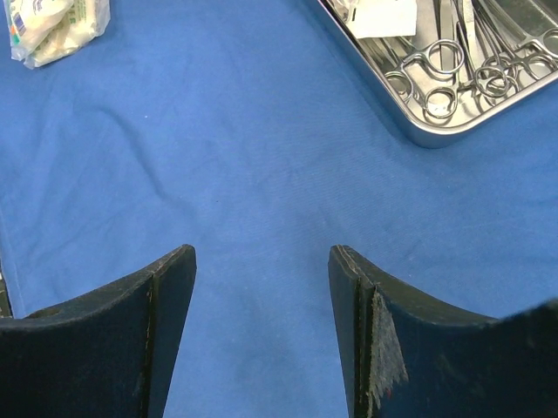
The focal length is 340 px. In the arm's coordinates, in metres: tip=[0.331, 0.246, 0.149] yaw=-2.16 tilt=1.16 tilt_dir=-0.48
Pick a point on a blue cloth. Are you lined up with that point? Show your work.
Blue cloth: at (215, 126)
Spot straight below the gripper: (303, 274)
Error right in the picture: about -0.076 m
Error up in the picture: about 0.134 m
Picture right, in the arm's axes = (cos(yaw), sin(yaw)) = (cos(-2.16), sin(-2.16)) = (-0.556, -0.831)
Picture up, in the arm's axes = (-sin(yaw), cos(yaw)) = (0.831, -0.556)
Move = error right * picture right + error up * picture up = -0.076 * (-0.556, -0.831) + 0.134 * (0.831, -0.556) = (0.154, -0.011) m
Goal = tip + move = (0.331, 0.246) + (0.154, -0.011) = (0.485, 0.235) m
Distance to move = sqrt(0.154^2 + (-0.011)^2) = 0.154 m
Lined up (within 0.02 m)? 0.154 >= 0.02, so no
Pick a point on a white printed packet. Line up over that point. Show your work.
White printed packet: at (31, 17)
Spot straight below the gripper: (303, 274)
Error right in the picture: about -0.254 m
Error up in the picture: about 0.249 m
Picture right, in the arm's axes = (cos(yaw), sin(yaw)) = (cos(-2.16), sin(-2.16)) = (-0.556, -0.831)
Picture up, in the arm's axes = (-sin(yaw), cos(yaw)) = (0.831, -0.556)
Move = error right * picture right + error up * picture up = -0.254 * (-0.556, -0.831) + 0.249 * (0.831, -0.556) = (0.348, 0.073) m
Goal = tip + move = (0.331, 0.246) + (0.348, 0.073) = (0.679, 0.319) m
Distance to move = sqrt(0.348^2 + 0.073^2) = 0.356 m
Lined up to begin with (within 0.02 m)? 0.356 >= 0.02, so no
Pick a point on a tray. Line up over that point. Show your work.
Tray: at (427, 131)
Spot straight below the gripper: (303, 274)
Error right in the picture: about 0.093 m
Error up in the picture: about 0.088 m
Picture right, in the arm's axes = (cos(yaw), sin(yaw)) = (cos(-2.16), sin(-2.16)) = (-0.556, -0.831)
Picture up, in the arm's axes = (-sin(yaw), cos(yaw)) = (0.831, -0.556)
Move = error right * picture right + error up * picture up = 0.093 * (-0.556, -0.831) + 0.088 * (0.831, -0.556) = (0.021, -0.126) m
Goal = tip + move = (0.331, 0.246) + (0.021, -0.126) = (0.352, 0.120) m
Distance to move = sqrt(0.021^2 + (-0.126)^2) = 0.128 m
Lined up to begin with (within 0.02 m)? 0.128 >= 0.02, so no
